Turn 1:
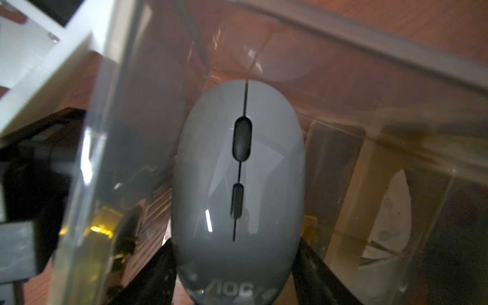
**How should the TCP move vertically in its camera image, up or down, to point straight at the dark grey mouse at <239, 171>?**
up

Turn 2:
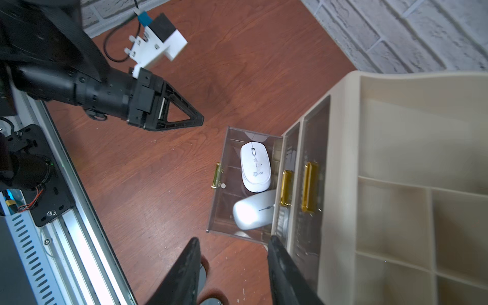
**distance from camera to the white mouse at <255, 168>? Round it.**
~14 inches

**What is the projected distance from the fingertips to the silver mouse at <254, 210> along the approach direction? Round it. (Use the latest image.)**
~7 inches

